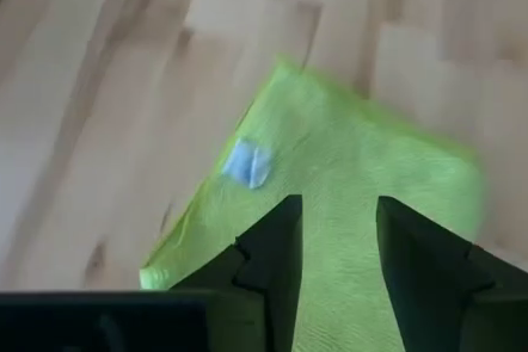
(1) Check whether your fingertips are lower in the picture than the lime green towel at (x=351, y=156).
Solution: Yes.
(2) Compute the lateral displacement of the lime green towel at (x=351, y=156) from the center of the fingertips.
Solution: Close to 0.7 inches to the right.
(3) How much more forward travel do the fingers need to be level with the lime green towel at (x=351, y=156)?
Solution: 4.9 inches forward.
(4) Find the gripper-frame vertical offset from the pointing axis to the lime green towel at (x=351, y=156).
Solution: The gripper should go 1.3 inches down.
